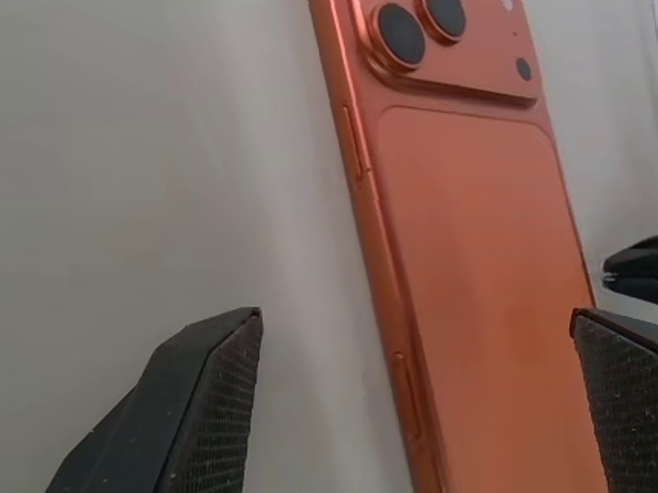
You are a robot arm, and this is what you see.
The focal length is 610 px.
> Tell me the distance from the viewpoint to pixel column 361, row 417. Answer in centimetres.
Looks like 11.7 cm.
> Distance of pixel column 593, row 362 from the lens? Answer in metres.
Close to 0.095 m.
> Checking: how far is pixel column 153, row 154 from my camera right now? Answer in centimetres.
10.4 cm or so.
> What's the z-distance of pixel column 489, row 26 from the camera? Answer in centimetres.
16.5 cm, roughly.
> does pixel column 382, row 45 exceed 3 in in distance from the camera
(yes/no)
Yes
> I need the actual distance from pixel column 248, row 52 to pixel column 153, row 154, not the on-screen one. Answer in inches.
~1.3 in
